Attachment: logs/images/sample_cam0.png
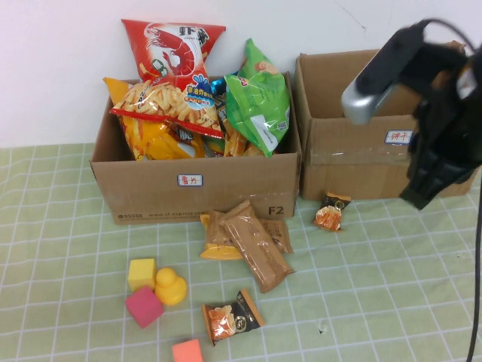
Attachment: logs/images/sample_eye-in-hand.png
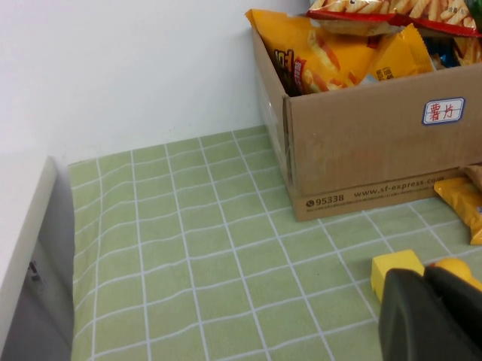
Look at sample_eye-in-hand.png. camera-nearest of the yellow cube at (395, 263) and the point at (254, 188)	the yellow cube at (395, 263)
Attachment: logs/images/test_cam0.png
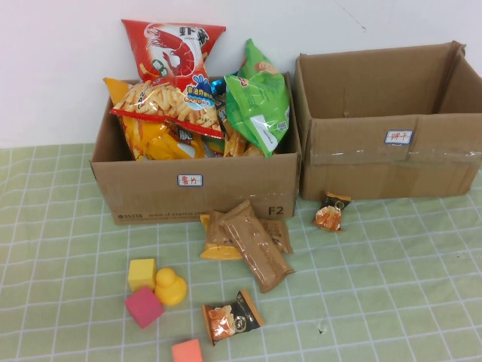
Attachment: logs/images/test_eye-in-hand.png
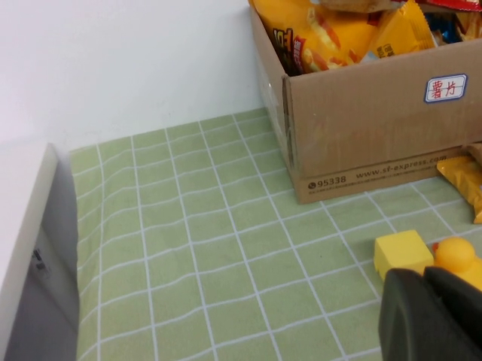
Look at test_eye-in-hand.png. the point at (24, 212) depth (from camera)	54.9 cm
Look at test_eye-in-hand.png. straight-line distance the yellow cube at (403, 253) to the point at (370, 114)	13.6 cm
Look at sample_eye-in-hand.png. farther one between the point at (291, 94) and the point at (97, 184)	the point at (97, 184)
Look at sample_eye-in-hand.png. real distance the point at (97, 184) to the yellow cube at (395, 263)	42.7 cm
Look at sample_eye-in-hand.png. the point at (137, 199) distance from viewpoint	59.7 cm
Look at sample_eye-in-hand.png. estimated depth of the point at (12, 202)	58.7 cm
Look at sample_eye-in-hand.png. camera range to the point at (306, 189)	48.1 cm
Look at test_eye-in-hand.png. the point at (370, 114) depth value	43.6 cm
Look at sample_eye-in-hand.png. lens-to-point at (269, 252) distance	48.8 cm
